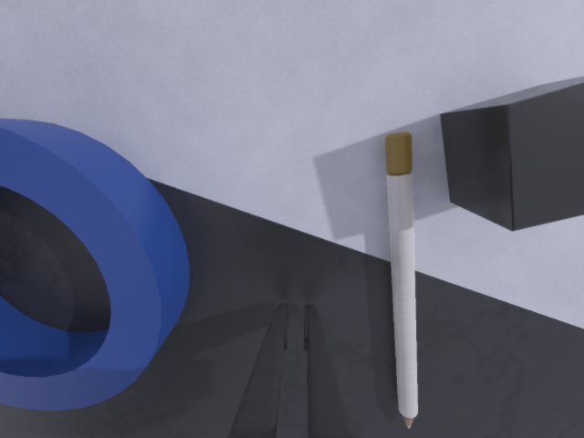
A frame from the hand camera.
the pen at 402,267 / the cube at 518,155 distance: 51 millimetres
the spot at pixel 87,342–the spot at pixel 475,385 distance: 178 millimetres
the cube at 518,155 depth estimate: 64 millimetres
